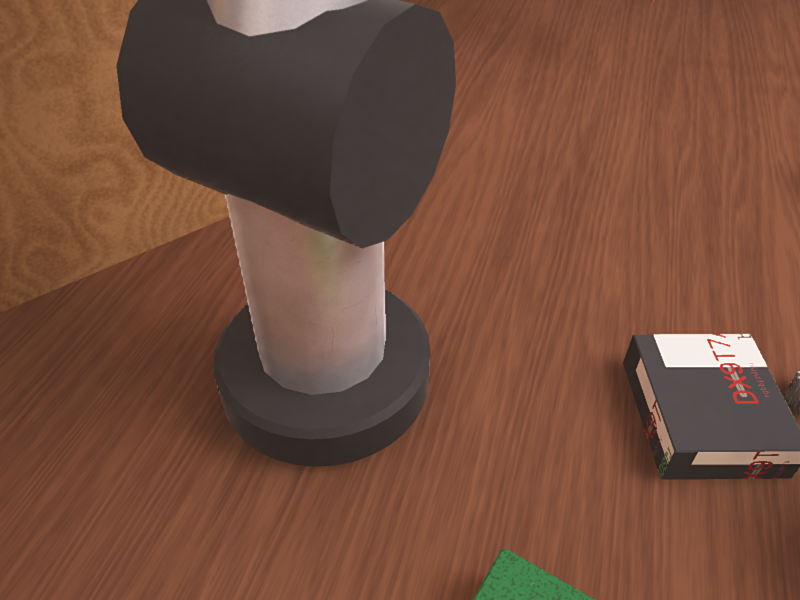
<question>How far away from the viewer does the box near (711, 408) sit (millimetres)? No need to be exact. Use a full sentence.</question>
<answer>In this image, the depth of the box near (711, 408) is roughly 388 millimetres.</answer>
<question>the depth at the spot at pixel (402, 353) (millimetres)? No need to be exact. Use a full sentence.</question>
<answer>The distance from the camera to the spot at pixel (402, 353) is 410 millimetres.</answer>
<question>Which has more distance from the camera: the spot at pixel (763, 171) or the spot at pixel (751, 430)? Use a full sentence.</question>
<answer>Of the spot at pixel (751, 430) and the spot at pixel (763, 171), the more distant from the viewpoint is the spot at pixel (763, 171).</answer>
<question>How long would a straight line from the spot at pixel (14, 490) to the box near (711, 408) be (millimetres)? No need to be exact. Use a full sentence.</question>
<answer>distance from the spot at pixel (14, 490) to the box near (711, 408) is roughly 398 millimetres</answer>
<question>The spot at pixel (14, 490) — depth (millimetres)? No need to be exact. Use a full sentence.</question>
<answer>Along the camera's viewing axis, the spot at pixel (14, 490) is 381 millimetres out.</answer>
